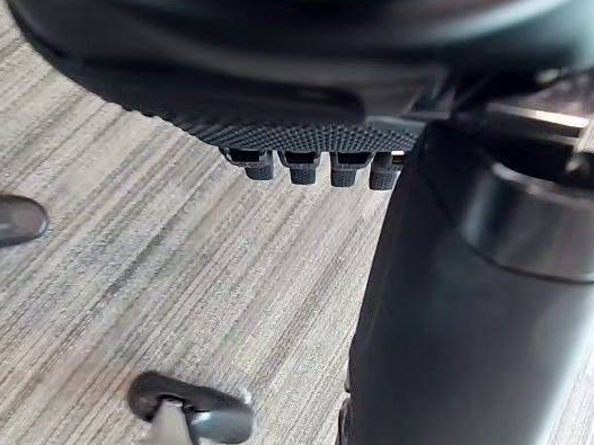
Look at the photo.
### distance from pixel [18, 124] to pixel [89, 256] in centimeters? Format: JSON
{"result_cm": 21.0}

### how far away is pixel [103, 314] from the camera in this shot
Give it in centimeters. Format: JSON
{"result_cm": 53.9}

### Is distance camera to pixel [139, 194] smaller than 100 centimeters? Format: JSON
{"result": true}

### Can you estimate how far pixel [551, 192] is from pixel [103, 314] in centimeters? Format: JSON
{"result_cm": 61.3}

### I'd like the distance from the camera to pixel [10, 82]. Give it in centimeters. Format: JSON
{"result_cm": 52.4}

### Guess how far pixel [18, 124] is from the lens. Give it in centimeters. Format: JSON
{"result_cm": 52.5}

